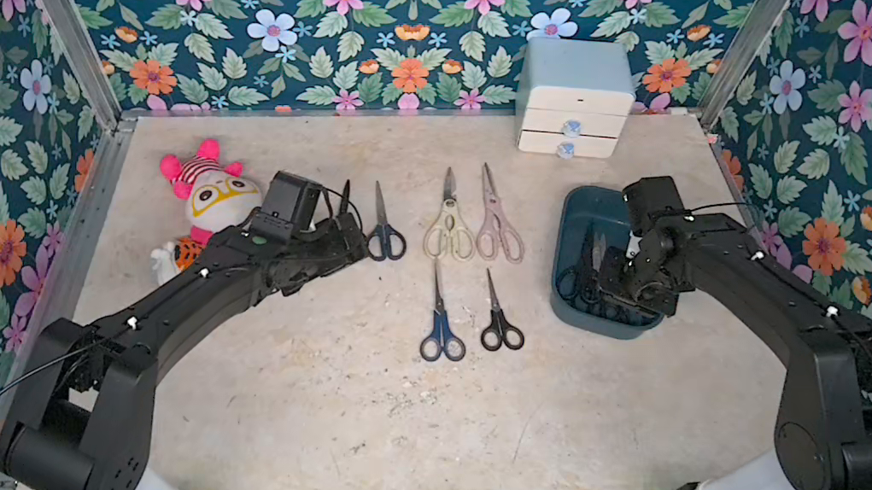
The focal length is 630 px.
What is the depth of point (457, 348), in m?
0.926
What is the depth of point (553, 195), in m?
1.103
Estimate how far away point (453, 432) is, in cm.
85.3
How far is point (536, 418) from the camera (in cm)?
86.4
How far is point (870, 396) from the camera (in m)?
0.495
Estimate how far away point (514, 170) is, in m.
1.157
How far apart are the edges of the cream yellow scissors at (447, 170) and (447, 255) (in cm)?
16.6
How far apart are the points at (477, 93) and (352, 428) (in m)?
0.677
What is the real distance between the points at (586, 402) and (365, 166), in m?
0.536
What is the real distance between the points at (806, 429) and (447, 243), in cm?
61.1
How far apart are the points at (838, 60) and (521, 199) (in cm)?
51.2
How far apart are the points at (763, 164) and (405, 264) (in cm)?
66.7
